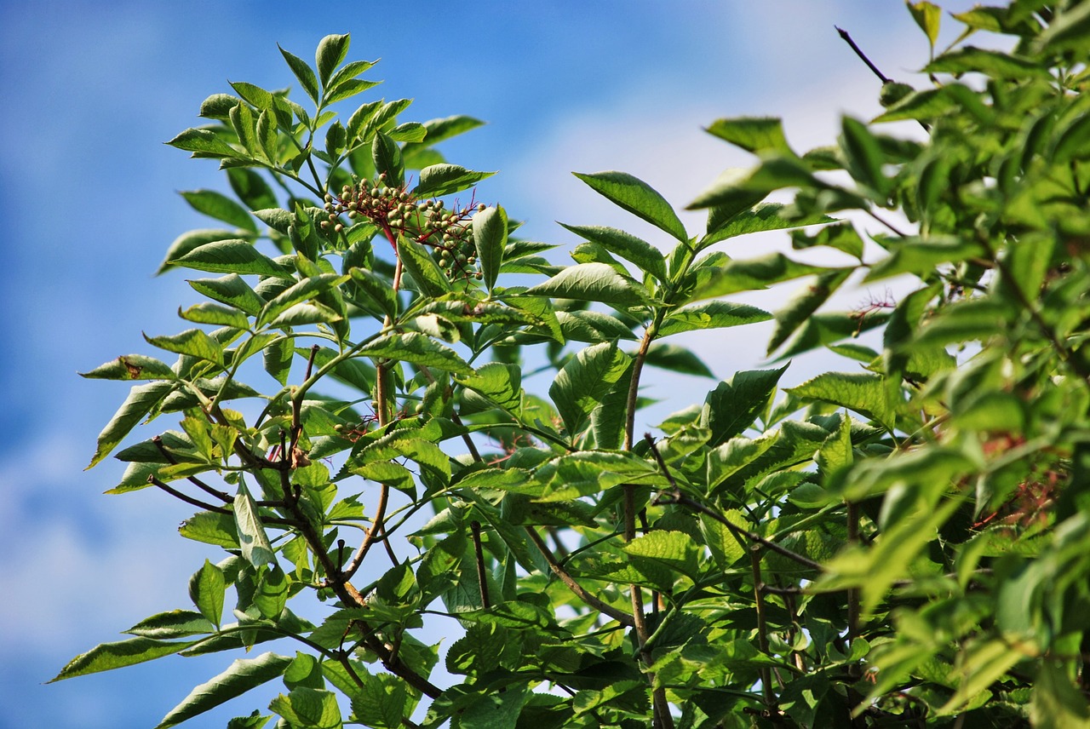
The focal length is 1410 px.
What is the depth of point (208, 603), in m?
0.935
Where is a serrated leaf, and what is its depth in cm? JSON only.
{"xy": [120, 656], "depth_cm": 92.9}
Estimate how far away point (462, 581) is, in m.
1.009
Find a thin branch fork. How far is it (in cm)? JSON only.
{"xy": [717, 515], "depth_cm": 78.7}
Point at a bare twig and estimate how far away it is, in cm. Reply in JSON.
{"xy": [479, 565], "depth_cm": 99.4}
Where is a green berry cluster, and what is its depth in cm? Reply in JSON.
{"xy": [411, 222], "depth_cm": 114.3}
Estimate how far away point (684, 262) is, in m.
0.968
